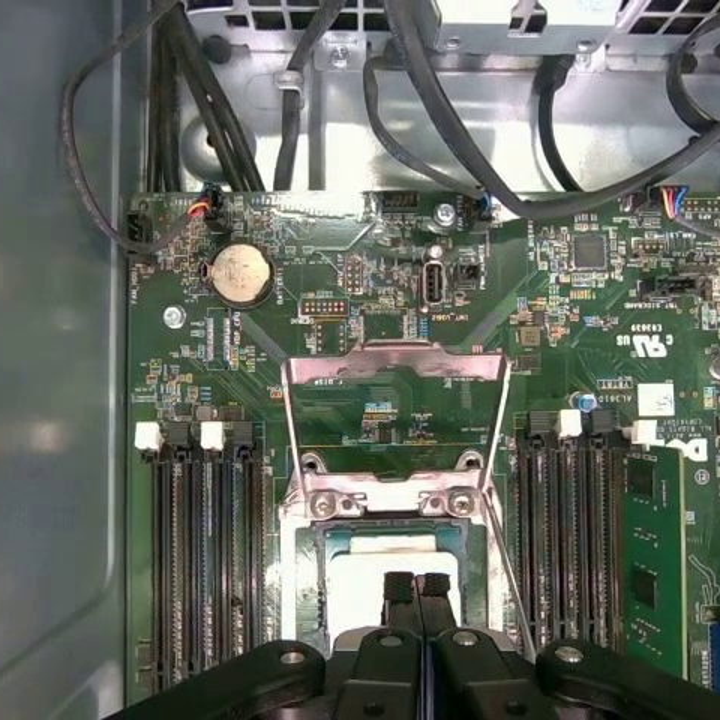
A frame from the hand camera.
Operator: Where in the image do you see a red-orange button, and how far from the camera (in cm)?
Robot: no red-orange button in view
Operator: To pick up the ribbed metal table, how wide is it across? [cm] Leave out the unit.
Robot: not in view
Operator: Locate the green motherboard and estimate the distance from the camera (cm).
Robot: column 356, row 284, 20.9 centimeters
Operator: Determine whether the coin battery is narrower than 5.1 centimeters.
Robot: yes
